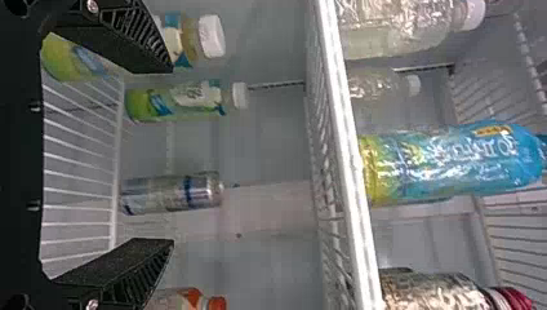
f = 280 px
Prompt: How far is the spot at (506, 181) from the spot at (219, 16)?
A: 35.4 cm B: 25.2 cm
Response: A: 35.4 cm

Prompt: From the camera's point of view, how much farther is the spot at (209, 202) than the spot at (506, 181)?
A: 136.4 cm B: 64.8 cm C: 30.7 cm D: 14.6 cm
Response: D: 14.6 cm

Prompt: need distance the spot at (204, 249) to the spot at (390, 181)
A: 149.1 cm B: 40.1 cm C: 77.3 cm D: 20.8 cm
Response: B: 40.1 cm

